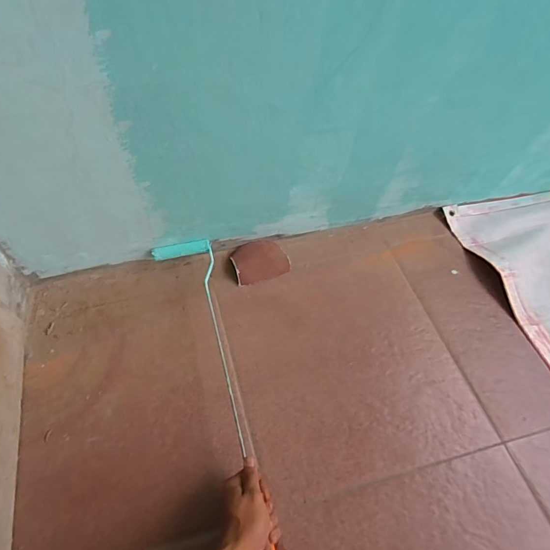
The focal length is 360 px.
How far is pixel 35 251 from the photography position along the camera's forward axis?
574 millimetres

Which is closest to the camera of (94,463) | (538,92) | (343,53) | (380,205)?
(343,53)

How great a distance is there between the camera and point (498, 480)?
592mm

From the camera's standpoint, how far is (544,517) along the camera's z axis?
0.576m

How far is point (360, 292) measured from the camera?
74.0 centimetres

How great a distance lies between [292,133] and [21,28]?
0.361 meters

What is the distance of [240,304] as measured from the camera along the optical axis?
683 millimetres

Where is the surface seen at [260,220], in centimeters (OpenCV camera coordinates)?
(-3.3, -11.0, 69.1)

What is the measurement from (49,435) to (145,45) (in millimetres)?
562

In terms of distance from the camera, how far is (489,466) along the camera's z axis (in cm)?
60.0

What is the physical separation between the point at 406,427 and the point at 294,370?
0.190 m

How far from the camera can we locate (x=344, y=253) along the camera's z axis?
0.777 meters

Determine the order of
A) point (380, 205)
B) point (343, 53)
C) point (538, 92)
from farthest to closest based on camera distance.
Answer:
point (380, 205)
point (538, 92)
point (343, 53)

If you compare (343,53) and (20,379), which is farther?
(20,379)

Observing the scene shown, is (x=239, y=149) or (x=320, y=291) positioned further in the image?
(x=320, y=291)

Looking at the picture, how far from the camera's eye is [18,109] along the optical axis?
387 mm

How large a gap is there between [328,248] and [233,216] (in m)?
0.228

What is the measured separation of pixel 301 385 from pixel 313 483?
14.0 centimetres

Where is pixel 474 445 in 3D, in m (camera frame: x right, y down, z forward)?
(0.301, 0.258, 0.612)

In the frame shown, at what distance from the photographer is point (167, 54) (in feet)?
1.286

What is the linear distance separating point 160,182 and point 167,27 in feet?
0.737

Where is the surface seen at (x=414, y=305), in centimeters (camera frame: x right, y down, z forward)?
(26.2, 5.3, 73.2)

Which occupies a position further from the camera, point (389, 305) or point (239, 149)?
point (389, 305)
